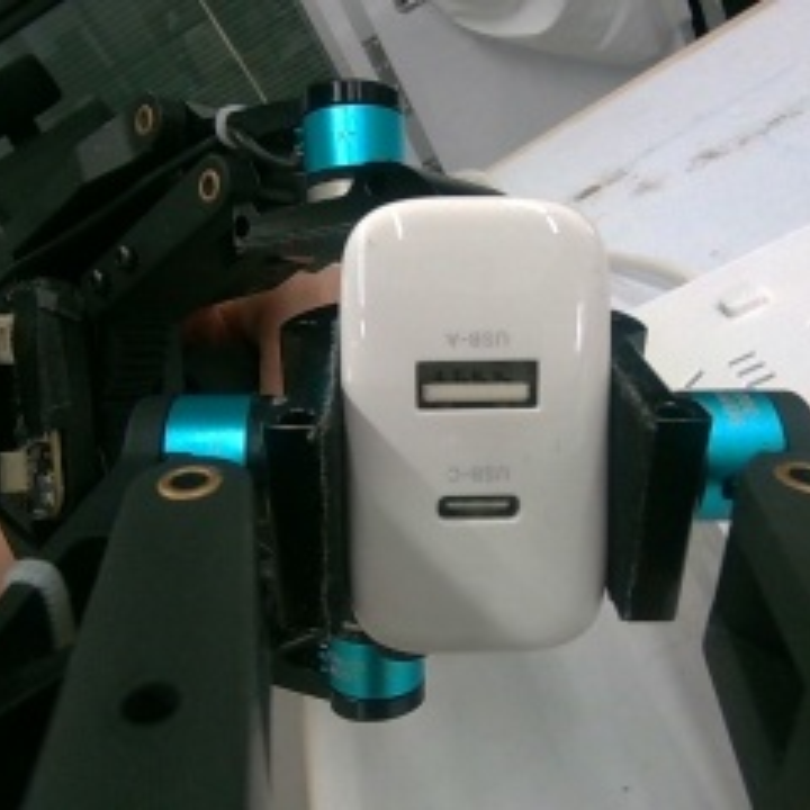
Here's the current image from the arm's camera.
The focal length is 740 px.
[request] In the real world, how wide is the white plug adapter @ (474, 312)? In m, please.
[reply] 0.033 metres.
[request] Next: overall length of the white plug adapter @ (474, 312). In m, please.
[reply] 0.057 metres.
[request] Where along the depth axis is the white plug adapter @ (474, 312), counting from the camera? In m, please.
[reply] 0.090 metres.
